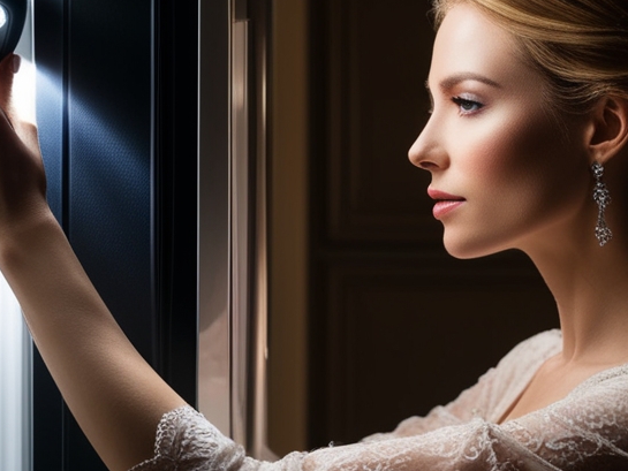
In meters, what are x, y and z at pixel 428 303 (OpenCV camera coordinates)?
(0.28, 0.17, 2.43)

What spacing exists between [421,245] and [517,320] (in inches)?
11.9

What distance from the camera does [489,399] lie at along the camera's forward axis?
51.9 inches

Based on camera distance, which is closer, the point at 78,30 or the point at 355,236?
the point at 78,30

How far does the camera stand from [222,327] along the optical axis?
34.1 inches

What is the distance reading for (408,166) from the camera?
2.42 metres

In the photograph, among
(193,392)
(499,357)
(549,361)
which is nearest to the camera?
(193,392)

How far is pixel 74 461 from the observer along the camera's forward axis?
0.89 m

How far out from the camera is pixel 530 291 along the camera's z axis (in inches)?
95.3

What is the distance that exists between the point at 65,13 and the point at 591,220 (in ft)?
1.83

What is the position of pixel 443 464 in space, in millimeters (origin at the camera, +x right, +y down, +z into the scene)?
(106, 188, 799)

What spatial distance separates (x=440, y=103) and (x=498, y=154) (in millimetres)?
91

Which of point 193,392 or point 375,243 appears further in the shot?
point 375,243

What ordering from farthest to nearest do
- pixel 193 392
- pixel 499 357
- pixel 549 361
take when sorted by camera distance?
1. pixel 499 357
2. pixel 549 361
3. pixel 193 392

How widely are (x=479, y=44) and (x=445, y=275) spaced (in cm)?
149

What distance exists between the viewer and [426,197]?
242 cm

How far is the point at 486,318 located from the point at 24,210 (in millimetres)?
1779

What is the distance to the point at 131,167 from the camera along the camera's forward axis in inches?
34.1

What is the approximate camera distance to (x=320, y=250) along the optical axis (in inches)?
96.4

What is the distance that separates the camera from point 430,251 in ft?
7.96

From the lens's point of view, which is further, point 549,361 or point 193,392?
point 549,361

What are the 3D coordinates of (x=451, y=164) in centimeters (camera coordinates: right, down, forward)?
(14, -7, 100)

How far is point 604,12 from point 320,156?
59.9 inches
